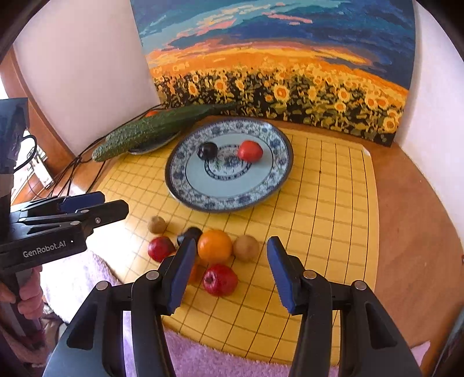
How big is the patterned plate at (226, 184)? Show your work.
Real size ≈ 17.1 cm
Opposite edges: (168, 187), (290, 143)
Apparent size = √((290 - 168)² + (187 - 143)²) = 130 px
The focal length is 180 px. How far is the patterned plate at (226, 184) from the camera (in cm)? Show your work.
Distance = focal length × real size / apparent size = 180 × 17.1 / 130 = 23.7 cm
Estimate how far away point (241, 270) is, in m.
0.166
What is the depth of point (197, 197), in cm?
21.5
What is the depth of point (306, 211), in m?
0.188
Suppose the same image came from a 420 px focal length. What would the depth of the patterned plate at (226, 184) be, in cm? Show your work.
Distance = focal length × real size / apparent size = 420 × 17.1 / 130 = 55.2 cm
